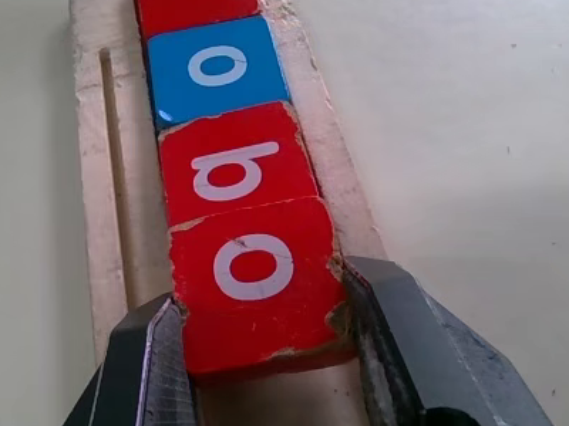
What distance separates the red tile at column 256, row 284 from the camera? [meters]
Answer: approximately 0.099 meters
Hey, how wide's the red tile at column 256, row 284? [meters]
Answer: approximately 0.028 meters
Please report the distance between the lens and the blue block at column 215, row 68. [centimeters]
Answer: approximately 12.6 centimeters
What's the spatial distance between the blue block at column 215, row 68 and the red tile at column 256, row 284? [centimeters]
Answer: approximately 5.5 centimeters
